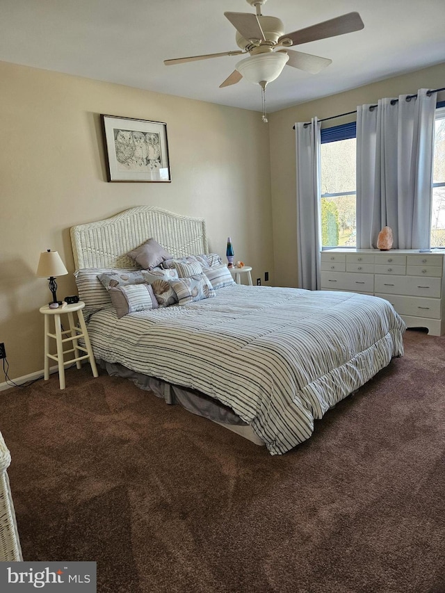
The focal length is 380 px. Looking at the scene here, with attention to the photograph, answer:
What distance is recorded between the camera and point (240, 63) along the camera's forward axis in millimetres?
2281

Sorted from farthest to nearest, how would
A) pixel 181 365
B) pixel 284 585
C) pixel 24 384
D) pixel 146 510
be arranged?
pixel 24 384
pixel 181 365
pixel 146 510
pixel 284 585

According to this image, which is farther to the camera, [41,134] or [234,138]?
[234,138]

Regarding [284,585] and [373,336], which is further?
[373,336]

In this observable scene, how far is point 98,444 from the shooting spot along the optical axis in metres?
2.35

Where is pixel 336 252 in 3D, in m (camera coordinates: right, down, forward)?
(1.34, -0.52, 4.55)

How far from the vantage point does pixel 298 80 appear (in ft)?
13.1

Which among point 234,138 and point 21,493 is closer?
point 21,493

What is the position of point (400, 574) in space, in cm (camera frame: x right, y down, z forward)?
(65, 101, 140)

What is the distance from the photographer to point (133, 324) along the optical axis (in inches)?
121

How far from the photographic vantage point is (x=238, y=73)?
2.75 meters

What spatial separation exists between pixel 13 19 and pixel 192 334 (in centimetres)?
232

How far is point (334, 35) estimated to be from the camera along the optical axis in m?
2.19

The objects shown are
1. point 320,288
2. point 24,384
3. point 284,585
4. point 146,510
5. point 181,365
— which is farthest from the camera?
point 320,288

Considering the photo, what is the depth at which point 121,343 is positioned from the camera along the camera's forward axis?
307cm

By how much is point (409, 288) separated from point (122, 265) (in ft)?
9.79

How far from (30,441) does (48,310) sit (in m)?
1.09

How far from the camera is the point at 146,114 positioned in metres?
4.05

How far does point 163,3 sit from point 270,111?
124 inches

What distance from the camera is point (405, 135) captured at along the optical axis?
4090 mm

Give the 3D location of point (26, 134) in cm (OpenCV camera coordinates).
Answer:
(-166, -137, 326)

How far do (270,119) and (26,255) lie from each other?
3.78 meters

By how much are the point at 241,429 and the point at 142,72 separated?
320 cm
